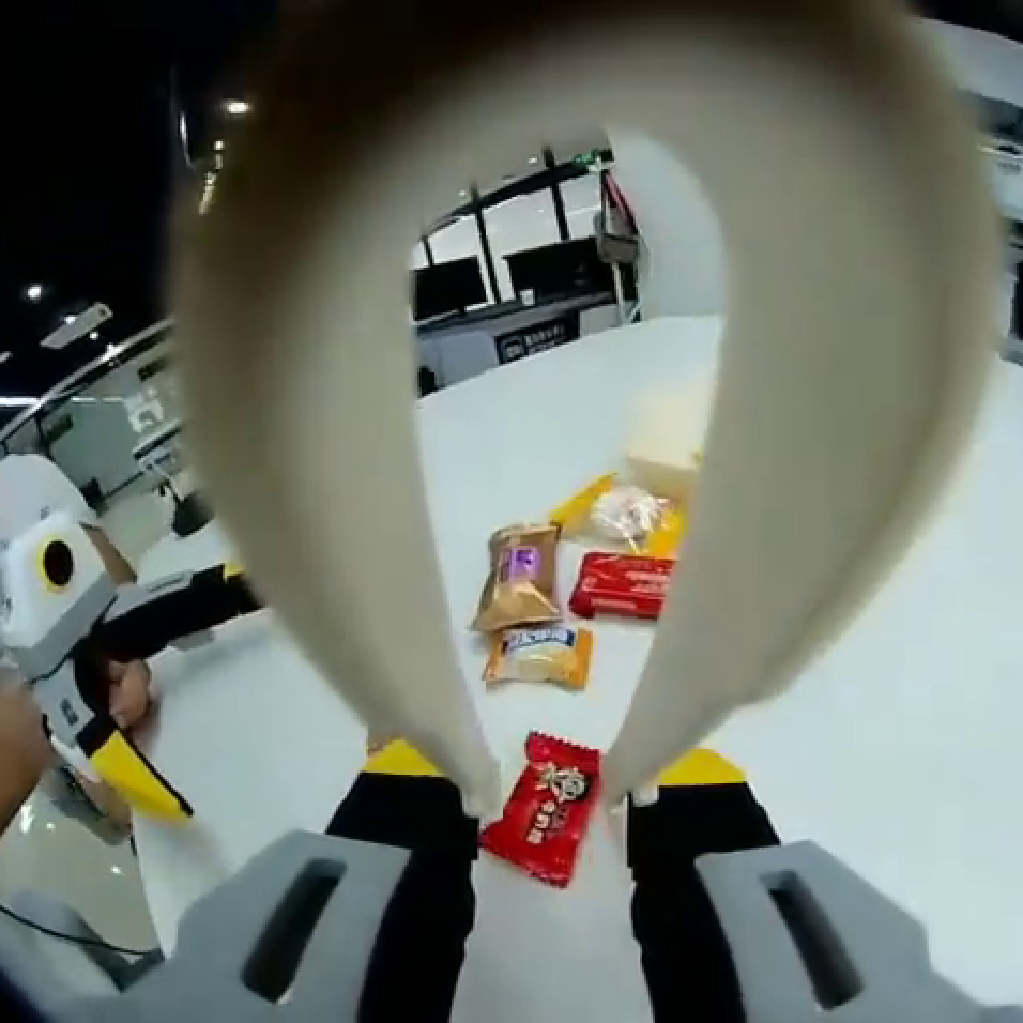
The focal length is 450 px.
> Cutting away the image from the bottom up, is the small red snack packet @ (536, 835) gone before the yellow packet @ (527, 653)?
yes
> Would it be accurate to say the small red snack packet @ (536, 835) is farther from the camera than the yellow packet @ (527, 653)?
no
> After exchanging the positions of the small red snack packet @ (536, 835) and the yellow packet @ (527, 653), would the camera see the yellow packet @ (527, 653) as the nearer of the two?
yes
